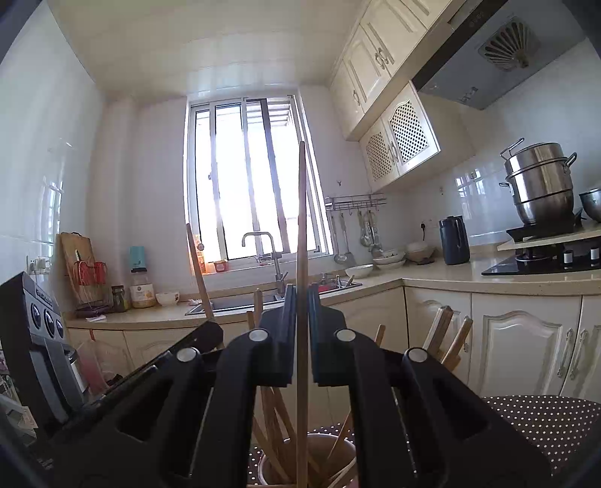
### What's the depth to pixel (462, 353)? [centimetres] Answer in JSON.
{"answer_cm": 58.5}

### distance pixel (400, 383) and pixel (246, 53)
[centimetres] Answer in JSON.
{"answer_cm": 174.5}

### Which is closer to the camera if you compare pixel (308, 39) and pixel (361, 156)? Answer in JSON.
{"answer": "pixel (308, 39)"}

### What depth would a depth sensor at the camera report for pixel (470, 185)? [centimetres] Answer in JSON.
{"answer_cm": 105.6}

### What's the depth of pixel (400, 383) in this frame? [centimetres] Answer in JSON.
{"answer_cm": 6.2}

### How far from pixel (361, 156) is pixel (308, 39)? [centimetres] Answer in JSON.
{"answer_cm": 96.4}

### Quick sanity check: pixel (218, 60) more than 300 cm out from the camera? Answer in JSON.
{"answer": false}

